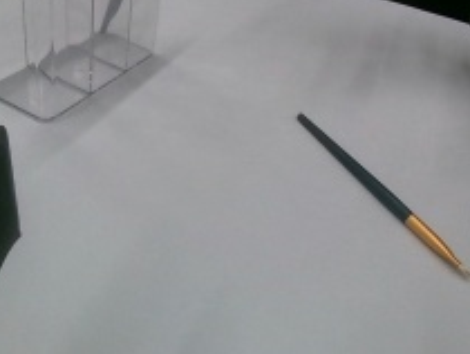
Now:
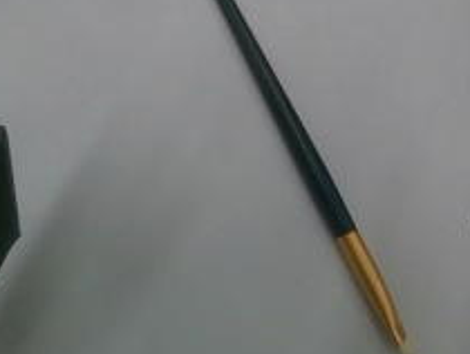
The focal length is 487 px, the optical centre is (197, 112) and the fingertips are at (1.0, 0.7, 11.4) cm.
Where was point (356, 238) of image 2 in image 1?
[415, 218]
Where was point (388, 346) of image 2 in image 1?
[450, 269]
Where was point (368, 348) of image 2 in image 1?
[435, 277]
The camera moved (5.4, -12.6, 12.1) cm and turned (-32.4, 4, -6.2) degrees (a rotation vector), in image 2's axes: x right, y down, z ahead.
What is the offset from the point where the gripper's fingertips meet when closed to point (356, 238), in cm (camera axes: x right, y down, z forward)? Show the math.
Match in image 1: (415, 218)
Lens distortion: small
Without the rotation = (415, 218) rotated by (32.4, -4, 6.2) degrees = (383, -43)
Disparity in y = -43 - 238 = -281 px
Pixels from centre = -43 - 112 = -155 px
Depth = (focal length * move down - pixels from centre * move ahead) / disparity = (487 * (-12.6) - (-155) * 12.1) / (-281) = (-6136.2 - (-1875.5)) / (-281) = -4260.7 / (-281) = 15.2 cm
Right of the camera = (x - centre x) * depth / focal length = (356 - 197) * 15.2 / 487 = 5.0 cm
Down from the camera = (y - centre y) * depth / focal length = (238 - 112) * 15.2 / 487 = 3.9 cm
From the fingertips = (right, down, depth) - fingertips = (5.0, 3.9, 15.2) - (1.0, 0.7, 11.4) = (4.0, 3.2, 3.8) cm
Is that point where the fingertips would close? no
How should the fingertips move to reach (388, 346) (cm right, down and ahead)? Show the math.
Match in image 1: (450, 269)
Lens distortion: small
Without the rotation = (450, 269) rotated by (32.4, -4, 6.2) degrees = (399, 9)
Disparity in y = 9 - 346 = -337 px
Pixels from centre = 9 - 112 = -103 px
Depth = (focal length * move down - pixels from centre * move ahead) / disparity = (487 * (-12.6) - (-103) * 12.1) / (-337) = (-6136.2 - (-1246.3)) / (-337) = -4889.9 / (-337) = 14.5 cm
Right of the camera = (x - centre x) * depth / focal length = (388 - 197) * 14.5 / 487 = 5.7 cm
Down from the camera = (y - centre y) * depth / focal length = (346 - 112) * 14.5 / 487 = 7.0 cm
From the fingertips = (right, down, depth) - fingertips = (5.7, 7.0, 14.5) - (1.0, 0.7, 11.4) = (4.7, 6.3, 3.1) cm
Is that point where the fingertips would close? no
